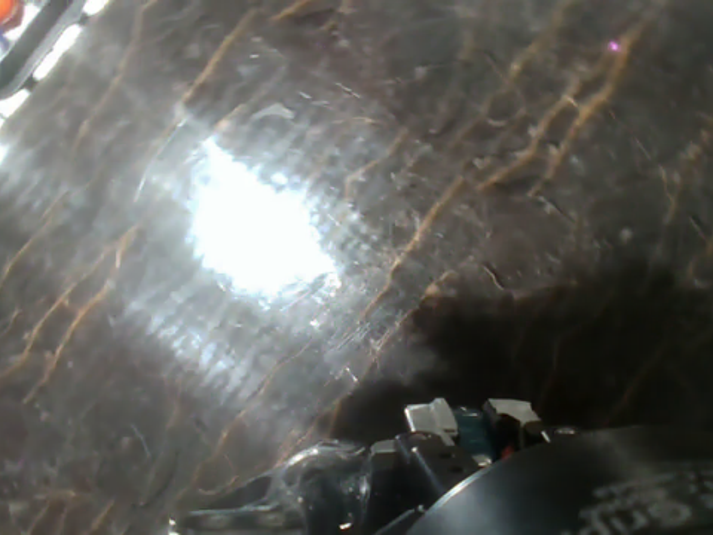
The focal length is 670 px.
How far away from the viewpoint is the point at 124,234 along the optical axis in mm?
366

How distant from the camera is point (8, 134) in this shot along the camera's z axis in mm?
366

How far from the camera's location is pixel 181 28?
14.56 inches

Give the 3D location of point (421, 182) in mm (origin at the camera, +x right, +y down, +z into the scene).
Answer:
(36, -47, 373)

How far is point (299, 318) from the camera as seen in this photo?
0.370 m

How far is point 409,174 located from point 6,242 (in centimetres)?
22.2

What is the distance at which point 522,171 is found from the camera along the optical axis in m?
0.376

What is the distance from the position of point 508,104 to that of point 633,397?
178 millimetres

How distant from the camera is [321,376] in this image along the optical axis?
37.1 centimetres

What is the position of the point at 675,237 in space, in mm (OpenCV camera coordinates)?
(178, -17, 379)

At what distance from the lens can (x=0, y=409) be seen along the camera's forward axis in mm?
362

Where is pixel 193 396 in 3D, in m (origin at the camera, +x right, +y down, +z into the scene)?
(-0.089, 0.070, 0.366)

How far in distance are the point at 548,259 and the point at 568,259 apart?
11 mm

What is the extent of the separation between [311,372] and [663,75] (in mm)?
257

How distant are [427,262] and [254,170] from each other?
0.108m

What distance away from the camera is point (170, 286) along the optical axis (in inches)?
14.44

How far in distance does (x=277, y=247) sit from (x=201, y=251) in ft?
0.136

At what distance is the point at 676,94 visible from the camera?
0.380m
